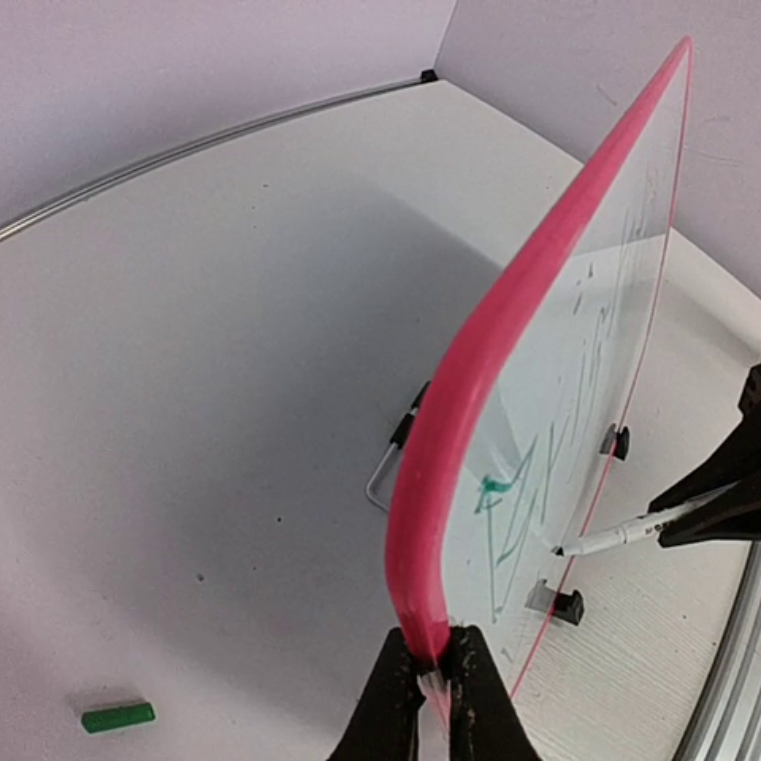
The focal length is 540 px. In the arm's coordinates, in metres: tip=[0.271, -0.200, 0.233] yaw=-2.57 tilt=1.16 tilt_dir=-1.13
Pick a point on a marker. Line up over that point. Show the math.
Marker: at (628, 531)
Spot straight below the gripper: (325, 710)
Error right in the image ≈ 0.112 m
Error up in the image ≈ 0.068 m
Image right, in the arm's axes = (cos(yaw), sin(yaw)) = (cos(-2.57), sin(-2.57)) = (-0.841, -0.541)
Image up, in the arm's axes = (-sin(yaw), cos(yaw)) = (0.541, -0.841)
Move = error right × image right + error up × image up = 0.112 × (-0.841, -0.541) + 0.068 × (0.541, -0.841) = (-0.057, -0.118) m
New position = tip + move = (0.271, -0.200) + (-0.057, -0.118) = (0.214, -0.318) m
Distance to move = √((-0.057)² + (-0.118)²) = 0.131 m
Lined up already (within 0.02 m)? 0.131 ≥ 0.02, so no
